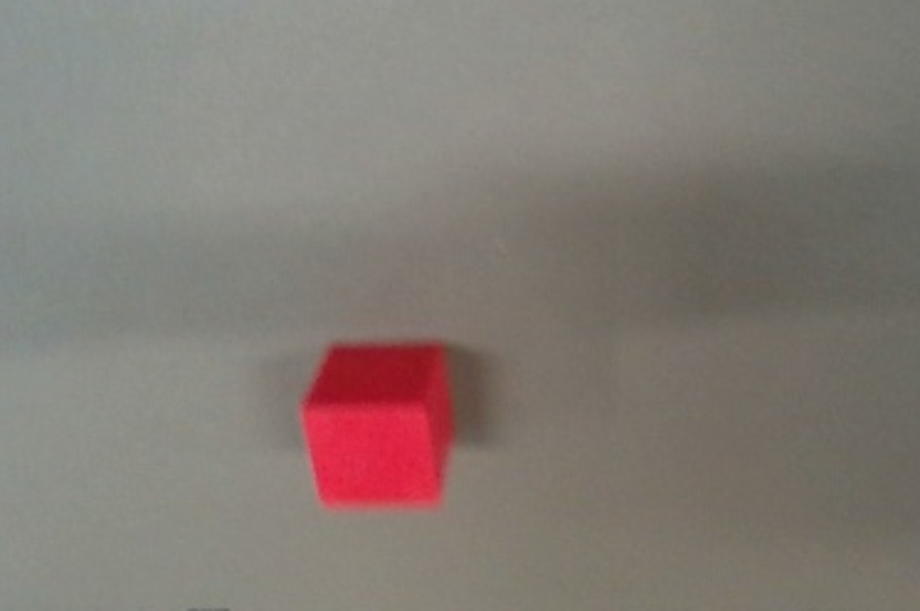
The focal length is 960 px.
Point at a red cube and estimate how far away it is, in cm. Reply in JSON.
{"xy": [376, 407], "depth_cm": 26.1}
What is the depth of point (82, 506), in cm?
32.3
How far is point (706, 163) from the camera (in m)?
0.259
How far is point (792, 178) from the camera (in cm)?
26.0
